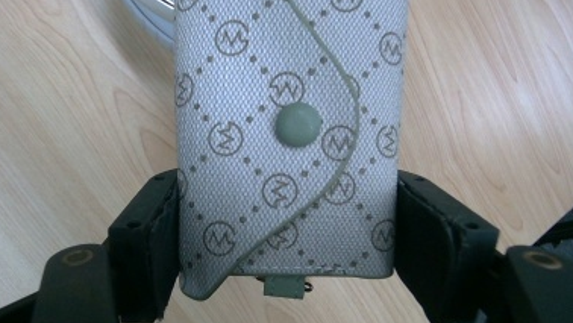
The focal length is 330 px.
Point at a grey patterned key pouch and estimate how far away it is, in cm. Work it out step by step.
Position in the image: (288, 131)
Opposite edges: (179, 144), (396, 144)
Span in the image = 396 - 179 = 217 px
True span ≈ 5.3 cm
Distance from the camera = focal length * true span / span in the image = 330 * 5.3 / 217 = 8.1 cm
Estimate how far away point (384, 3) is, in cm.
7.6
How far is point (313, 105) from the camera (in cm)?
7.8
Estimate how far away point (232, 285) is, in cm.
22.8
